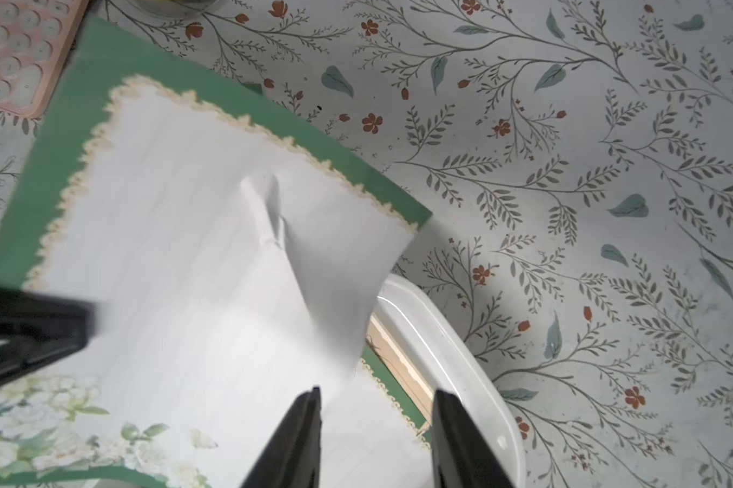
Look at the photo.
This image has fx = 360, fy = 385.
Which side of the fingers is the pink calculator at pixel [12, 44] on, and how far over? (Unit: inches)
11.9 left

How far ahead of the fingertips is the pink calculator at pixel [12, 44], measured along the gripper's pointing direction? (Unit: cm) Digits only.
25.2

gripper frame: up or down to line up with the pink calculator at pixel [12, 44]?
up

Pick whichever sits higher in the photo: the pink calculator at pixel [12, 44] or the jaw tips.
the pink calculator at pixel [12, 44]

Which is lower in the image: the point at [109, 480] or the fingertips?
the point at [109, 480]

